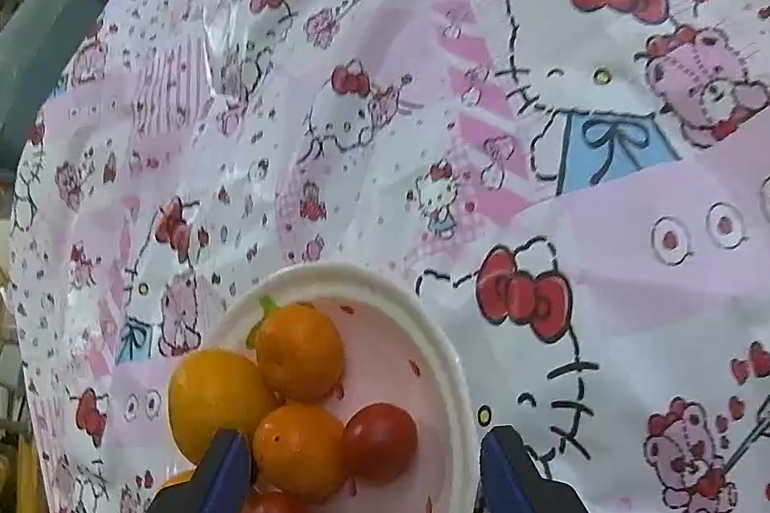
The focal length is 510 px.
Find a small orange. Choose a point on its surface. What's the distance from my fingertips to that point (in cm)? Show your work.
Where the fingertips would meet: at (367, 451), depth ~ 12.9 cm
Small orange: at (298, 343), depth ~ 23.0 cm
Forward = object depth - fingertip depth = 23.0 - 12.9 = 10.1 cm
Right of the fingertips ~ -3.0 cm
Down from the fingertips ~ -2.1 cm
Total distance = sqrt(forward**2 + right**2 + down**2) = sqrt(10.1**2 + (-3.0)**2 + (-2.1)**2) = 10.7 cm
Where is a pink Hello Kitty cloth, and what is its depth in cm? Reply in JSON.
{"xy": [666, 65], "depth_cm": 16.7}
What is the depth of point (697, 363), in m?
0.140
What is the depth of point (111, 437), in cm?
31.9
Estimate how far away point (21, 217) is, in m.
0.449
